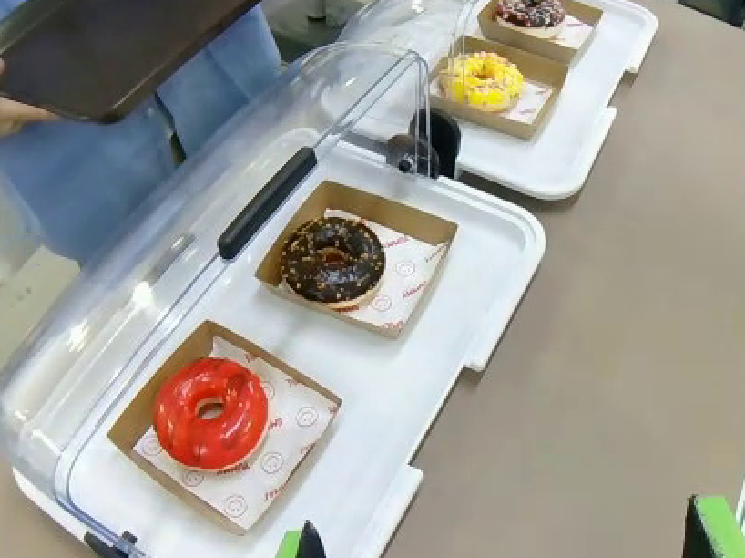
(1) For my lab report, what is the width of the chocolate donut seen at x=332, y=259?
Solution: 8.9 cm.
